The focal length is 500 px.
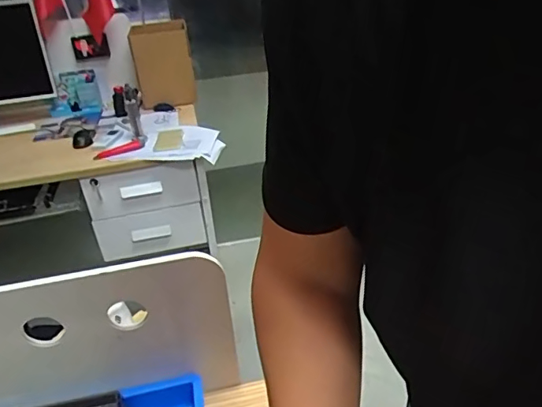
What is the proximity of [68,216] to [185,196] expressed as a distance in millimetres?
323

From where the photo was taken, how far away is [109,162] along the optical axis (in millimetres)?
1403

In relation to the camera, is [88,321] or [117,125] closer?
[88,321]

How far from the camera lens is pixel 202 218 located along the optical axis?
1.51m

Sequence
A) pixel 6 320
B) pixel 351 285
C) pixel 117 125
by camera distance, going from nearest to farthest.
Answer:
pixel 351 285, pixel 6 320, pixel 117 125

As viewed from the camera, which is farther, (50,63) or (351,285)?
(50,63)

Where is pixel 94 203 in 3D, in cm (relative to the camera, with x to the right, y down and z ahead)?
(-49.5, -0.1, 140.1)

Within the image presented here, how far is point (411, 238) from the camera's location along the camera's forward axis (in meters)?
0.31

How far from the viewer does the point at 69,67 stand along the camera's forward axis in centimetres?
172.4

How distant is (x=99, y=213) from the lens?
55.72 inches

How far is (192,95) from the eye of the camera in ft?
5.62

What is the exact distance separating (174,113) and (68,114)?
15.07 inches

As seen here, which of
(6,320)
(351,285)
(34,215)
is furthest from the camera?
(34,215)

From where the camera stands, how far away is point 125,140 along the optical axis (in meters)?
1.50

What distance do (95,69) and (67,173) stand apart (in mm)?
513

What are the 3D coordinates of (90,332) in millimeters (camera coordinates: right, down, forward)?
(-208, 148, 574)

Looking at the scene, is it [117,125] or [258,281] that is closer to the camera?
[258,281]

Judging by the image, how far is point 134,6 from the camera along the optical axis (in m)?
1.75

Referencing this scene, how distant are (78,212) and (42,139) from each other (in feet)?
1.10

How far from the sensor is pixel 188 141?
143.3 centimetres

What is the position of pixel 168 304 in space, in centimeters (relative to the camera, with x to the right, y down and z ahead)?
(-12.7, 12.5, 62.3)

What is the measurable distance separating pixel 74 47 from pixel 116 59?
0.18 meters

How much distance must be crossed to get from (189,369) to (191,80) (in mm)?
1272
